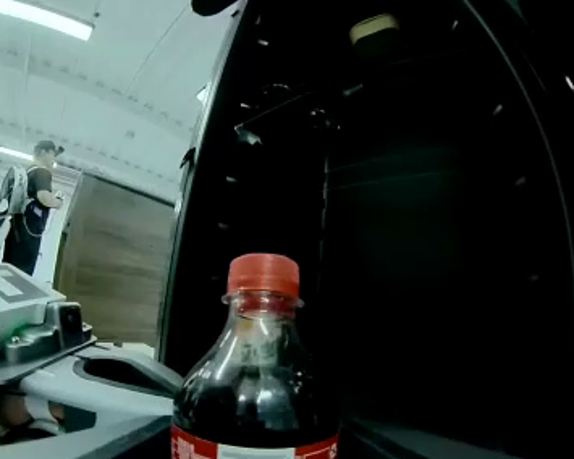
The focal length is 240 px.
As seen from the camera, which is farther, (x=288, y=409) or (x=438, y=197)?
(x=438, y=197)

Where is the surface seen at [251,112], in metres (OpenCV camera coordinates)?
(-0.050, -0.180, 0.371)

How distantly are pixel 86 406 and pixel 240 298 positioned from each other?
10.5 cm

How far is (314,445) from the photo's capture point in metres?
0.05

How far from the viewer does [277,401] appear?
5.8 centimetres

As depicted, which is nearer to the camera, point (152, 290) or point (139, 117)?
point (152, 290)

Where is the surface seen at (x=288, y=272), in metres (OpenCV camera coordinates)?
(0.001, 0.016, 0.090)

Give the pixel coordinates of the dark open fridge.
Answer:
(472, 210)

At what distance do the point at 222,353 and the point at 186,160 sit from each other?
29.0 centimetres

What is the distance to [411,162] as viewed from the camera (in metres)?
0.40

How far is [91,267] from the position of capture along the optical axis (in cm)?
61.4

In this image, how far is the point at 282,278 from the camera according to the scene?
0.09 m

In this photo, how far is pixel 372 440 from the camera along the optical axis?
2.18 inches

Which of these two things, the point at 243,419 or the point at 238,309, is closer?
the point at 243,419

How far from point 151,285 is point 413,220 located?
31.82 inches

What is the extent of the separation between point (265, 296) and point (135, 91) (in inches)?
156.05

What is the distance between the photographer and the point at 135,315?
2.290 ft

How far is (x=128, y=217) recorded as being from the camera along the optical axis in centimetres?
73.9
